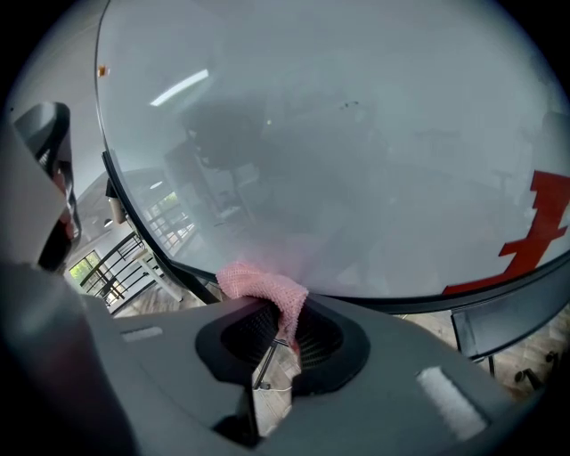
Question: Tell me the distance from the viewpoint to the pink knitted cloth seen at [266, 287].
A: 3.5 inches
B: 10.6 inches
C: 6.1 inches
Answer: A: 3.5 inches

Question: Given the spot at [288, 316] and the glossy white whiteboard seen at [355, 133], return the one closer to the camera.
A: the glossy white whiteboard seen at [355, 133]
B: the spot at [288, 316]
Answer: A: the glossy white whiteboard seen at [355, 133]

Question: Depth check: is the spot at [388, 264] in front of the spot at [326, 128] from the camera's point of view?
A: No
B: Yes
Answer: A: No

Question: please estimate depth for the spot at [279, 243]
A: 9.4 inches
B: 3.6 inches
C: 5.8 inches
D: 2.2 inches
Answer: B: 3.6 inches

Question: the depth at the spot at [284, 175]?
A: 1.7 inches
B: 6.3 inches
C: 2.6 inches
D: 4.1 inches
Answer: C: 2.6 inches

